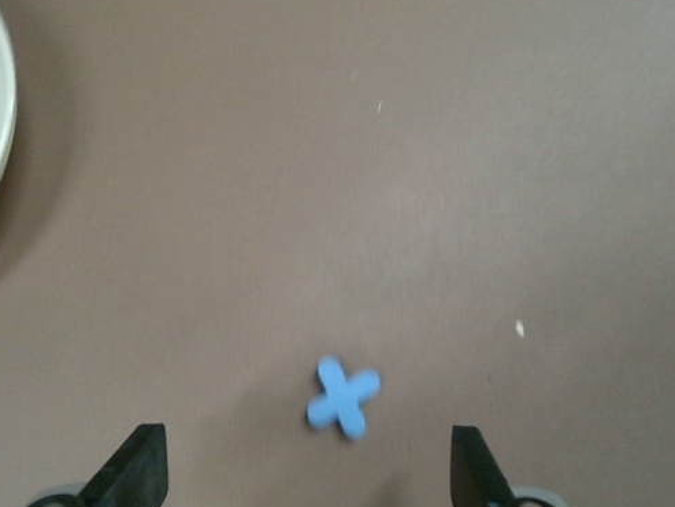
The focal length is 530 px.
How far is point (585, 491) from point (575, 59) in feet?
0.65

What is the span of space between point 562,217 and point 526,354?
0.213 ft

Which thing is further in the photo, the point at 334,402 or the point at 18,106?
the point at 18,106

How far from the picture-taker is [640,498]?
0.20 metres

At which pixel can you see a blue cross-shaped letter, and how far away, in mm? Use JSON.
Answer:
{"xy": [342, 398], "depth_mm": 197}

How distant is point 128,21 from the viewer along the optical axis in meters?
0.25

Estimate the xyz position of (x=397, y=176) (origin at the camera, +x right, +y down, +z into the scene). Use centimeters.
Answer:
(2.7, -3.4, 23.5)

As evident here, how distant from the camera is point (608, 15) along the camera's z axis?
27.3 centimetres

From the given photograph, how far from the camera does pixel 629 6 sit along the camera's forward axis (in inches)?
10.86

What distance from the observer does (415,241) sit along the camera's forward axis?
22.6 centimetres

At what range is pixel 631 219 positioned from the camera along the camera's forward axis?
23.7 centimetres

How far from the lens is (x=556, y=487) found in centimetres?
19.9

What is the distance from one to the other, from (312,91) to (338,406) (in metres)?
0.14

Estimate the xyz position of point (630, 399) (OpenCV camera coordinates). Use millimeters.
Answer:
(119, 59, 212)

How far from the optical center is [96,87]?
0.24 m

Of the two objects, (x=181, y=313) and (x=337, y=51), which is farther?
(x=337, y=51)

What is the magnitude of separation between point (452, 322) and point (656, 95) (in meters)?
0.16

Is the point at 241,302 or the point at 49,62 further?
the point at 49,62
